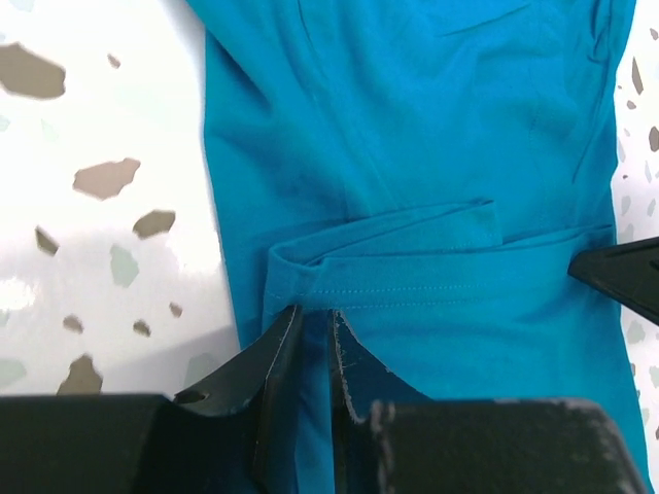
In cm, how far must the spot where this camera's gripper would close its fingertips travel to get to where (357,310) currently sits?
2.0

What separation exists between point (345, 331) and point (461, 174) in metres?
0.11

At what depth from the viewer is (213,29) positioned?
0.14 m

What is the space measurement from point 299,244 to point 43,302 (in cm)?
8.2

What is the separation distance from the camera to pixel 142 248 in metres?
0.13

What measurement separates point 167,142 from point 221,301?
0.06 metres

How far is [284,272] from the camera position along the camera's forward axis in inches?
5.71

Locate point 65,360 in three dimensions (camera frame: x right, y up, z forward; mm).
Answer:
(-84, -34, 122)

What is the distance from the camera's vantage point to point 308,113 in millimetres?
154

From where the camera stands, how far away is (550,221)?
210 millimetres

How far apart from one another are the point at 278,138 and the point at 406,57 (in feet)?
0.25

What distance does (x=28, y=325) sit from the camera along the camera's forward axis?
11.9 cm

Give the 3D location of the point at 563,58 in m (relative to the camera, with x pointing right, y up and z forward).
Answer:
(0.132, 0.111, 0.230)

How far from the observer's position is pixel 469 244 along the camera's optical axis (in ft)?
0.59

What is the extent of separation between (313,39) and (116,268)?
0.12 m

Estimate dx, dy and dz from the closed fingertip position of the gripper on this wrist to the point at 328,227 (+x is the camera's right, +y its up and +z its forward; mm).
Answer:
(5, 33, 8)

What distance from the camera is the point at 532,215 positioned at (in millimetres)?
204

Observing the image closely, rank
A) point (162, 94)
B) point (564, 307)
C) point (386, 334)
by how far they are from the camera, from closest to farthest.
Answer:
point (162, 94)
point (386, 334)
point (564, 307)

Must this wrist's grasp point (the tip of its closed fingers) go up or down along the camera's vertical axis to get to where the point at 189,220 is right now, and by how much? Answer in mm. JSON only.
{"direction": "up", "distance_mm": 35}

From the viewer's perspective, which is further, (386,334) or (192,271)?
(386,334)

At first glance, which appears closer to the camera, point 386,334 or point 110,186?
point 110,186

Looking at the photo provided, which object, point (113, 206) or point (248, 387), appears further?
point (113, 206)

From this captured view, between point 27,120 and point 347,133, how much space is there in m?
0.11

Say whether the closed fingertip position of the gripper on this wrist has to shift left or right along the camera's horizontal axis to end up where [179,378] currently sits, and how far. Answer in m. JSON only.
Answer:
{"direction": "left", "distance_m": 0.045}

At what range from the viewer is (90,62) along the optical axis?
130 mm

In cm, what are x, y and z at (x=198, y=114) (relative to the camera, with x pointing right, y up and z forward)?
(-5.0, 4.9, 14.4)

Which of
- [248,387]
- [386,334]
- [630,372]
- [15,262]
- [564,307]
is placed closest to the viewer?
[248,387]
